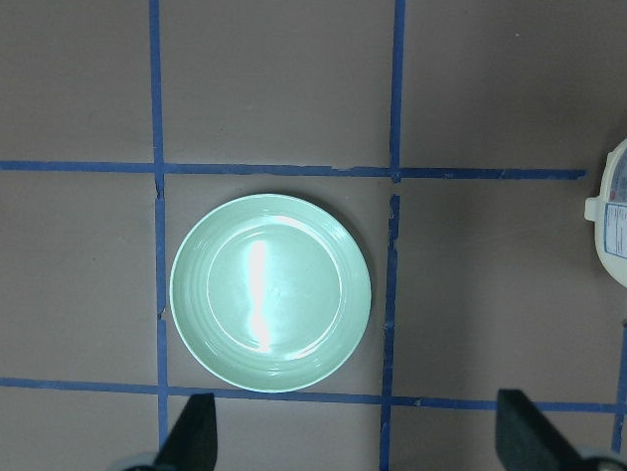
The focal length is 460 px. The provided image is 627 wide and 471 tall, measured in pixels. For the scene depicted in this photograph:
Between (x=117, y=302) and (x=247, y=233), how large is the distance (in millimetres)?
163

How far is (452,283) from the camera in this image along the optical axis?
472mm

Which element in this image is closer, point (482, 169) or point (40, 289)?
point (482, 169)

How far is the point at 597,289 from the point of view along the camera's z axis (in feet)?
1.520

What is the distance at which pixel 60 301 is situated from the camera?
0.502 m

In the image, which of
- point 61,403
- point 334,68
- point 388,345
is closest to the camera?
point 334,68

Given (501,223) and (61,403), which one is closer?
(501,223)

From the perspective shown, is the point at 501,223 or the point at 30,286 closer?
the point at 501,223

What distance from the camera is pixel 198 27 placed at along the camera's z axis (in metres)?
0.456

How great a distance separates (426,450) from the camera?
497 mm

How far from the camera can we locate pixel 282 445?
50.7 cm

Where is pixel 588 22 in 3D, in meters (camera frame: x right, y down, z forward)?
(0.261, -0.203, 0.431)

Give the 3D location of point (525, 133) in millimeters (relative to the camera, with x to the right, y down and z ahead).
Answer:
(208, -100, 448)

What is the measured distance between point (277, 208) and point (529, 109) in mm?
265

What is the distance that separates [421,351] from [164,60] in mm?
398

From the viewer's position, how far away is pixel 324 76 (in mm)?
453

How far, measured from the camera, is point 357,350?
488 millimetres

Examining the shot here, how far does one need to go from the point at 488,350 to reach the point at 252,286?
10.05 inches

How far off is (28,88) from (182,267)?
0.243 meters

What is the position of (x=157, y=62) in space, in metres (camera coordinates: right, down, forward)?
(-0.156, -0.174, 0.462)

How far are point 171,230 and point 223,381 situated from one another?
17.3 centimetres

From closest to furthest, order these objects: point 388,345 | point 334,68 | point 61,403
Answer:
point 334,68 → point 388,345 → point 61,403

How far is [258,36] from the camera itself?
0.453 metres
